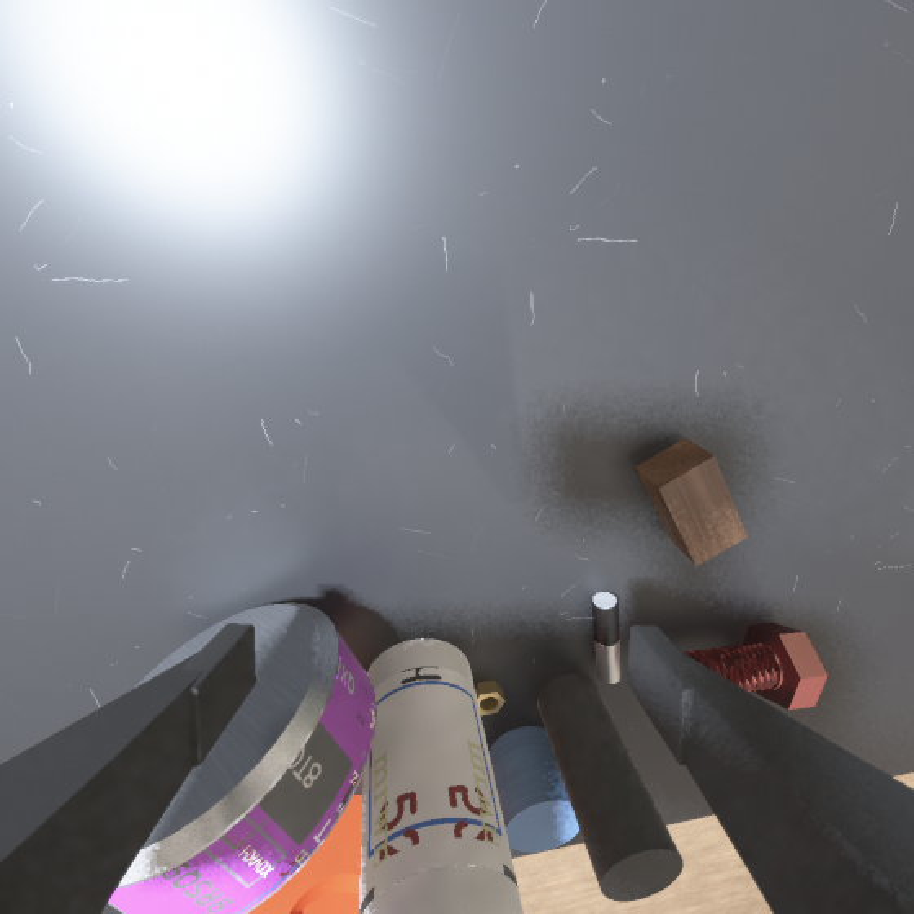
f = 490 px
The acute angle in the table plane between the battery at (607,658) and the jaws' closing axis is 79°.
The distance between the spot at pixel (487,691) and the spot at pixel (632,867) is 7.6cm.
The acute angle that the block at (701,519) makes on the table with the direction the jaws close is 57°.
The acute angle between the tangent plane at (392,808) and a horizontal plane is 90°.
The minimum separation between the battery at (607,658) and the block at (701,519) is 3.2cm.
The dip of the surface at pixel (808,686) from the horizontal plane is 1°.
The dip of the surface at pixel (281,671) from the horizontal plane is 90°.
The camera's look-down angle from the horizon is 65°.
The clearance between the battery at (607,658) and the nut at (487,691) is 4.3cm.
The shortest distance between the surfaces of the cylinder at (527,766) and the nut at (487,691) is 2.4cm.
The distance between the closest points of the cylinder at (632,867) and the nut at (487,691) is 1.9cm.
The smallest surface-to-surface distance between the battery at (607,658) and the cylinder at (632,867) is 0.5cm.
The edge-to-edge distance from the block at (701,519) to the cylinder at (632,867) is 7.6cm.
